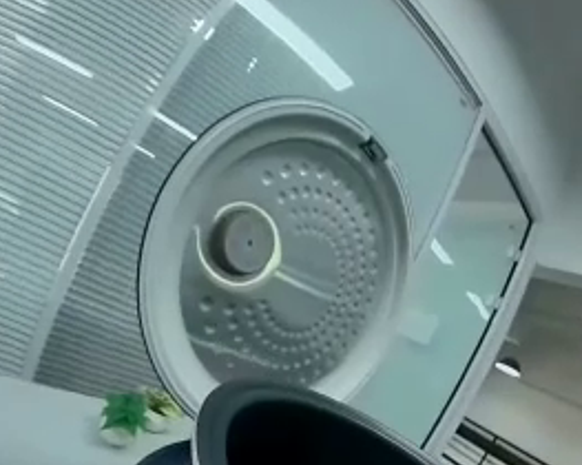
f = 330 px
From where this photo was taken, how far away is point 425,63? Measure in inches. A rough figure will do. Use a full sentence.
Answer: Looking through the camera, point 425,63 is about 54 inches away.
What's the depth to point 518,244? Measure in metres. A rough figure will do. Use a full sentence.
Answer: The distance from the camera to point 518,244 is 1.97 metres.
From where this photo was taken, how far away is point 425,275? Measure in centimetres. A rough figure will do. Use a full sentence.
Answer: In this image, the depth of point 425,275 is roughly 156 centimetres.
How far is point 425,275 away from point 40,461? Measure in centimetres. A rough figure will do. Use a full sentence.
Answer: The 3D distance between point 425,275 and point 40,461 comes to 160 centimetres.
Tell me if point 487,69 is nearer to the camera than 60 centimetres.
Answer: No
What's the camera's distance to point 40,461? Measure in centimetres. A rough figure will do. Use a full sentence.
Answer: Point 40,461 is at a depth of 29 centimetres.
